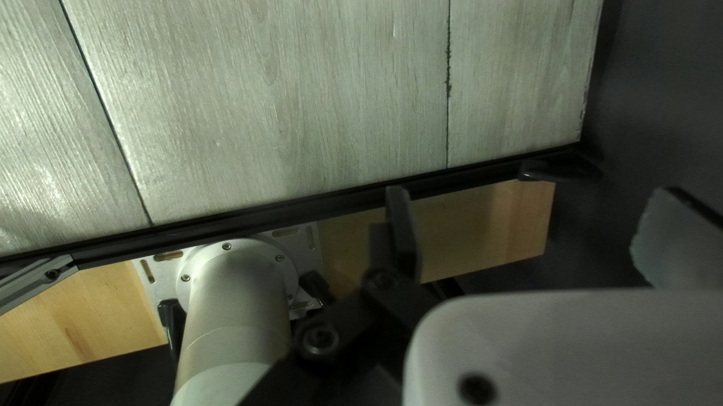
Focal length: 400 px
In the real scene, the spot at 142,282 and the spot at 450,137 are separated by 348 millimetres, point to point.
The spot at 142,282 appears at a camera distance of 413 millimetres.
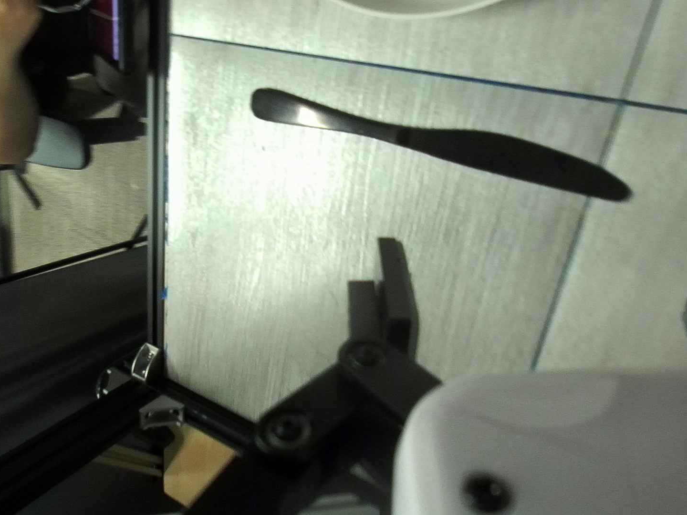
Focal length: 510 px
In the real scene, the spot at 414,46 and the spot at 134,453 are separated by 443 millimetres, point to point.
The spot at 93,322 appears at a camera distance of 1200 millimetres.
